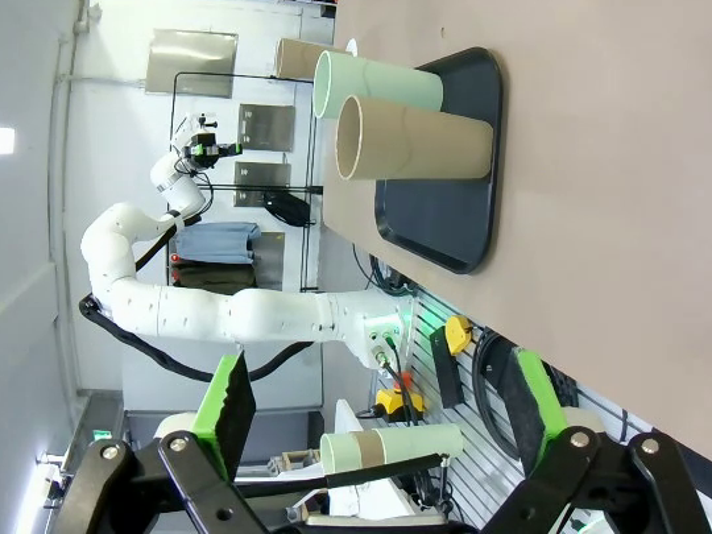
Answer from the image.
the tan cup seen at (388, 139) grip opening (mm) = 72
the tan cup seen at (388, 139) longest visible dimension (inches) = 6.6
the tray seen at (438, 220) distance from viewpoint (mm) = 619
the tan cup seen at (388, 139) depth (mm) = 440
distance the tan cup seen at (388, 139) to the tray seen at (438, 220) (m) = 0.207
